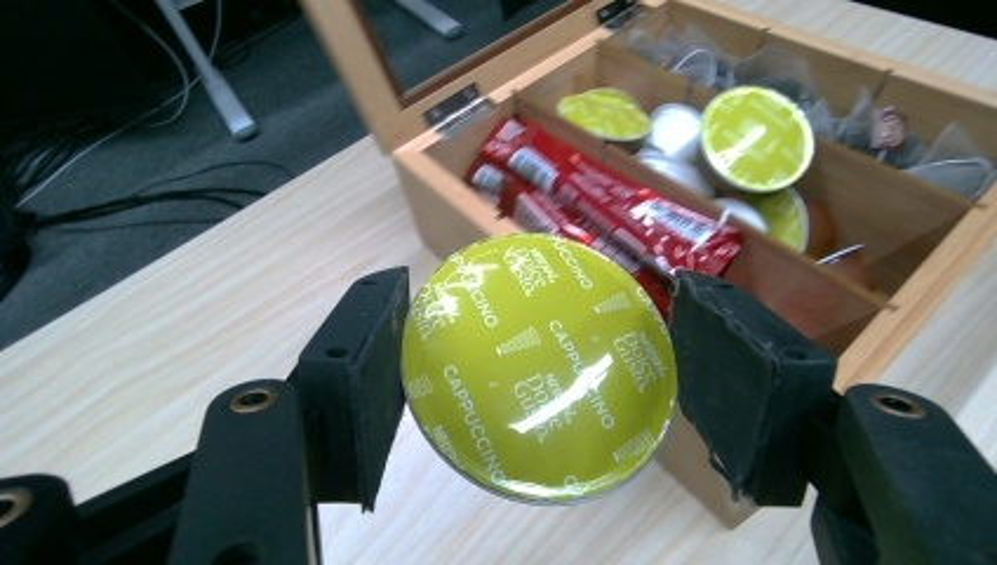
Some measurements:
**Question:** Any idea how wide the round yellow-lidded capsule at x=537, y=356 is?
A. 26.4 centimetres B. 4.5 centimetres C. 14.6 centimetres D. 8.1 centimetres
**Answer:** B.

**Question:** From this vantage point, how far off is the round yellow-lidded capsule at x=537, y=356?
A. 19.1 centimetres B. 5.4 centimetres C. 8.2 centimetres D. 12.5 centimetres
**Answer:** C.

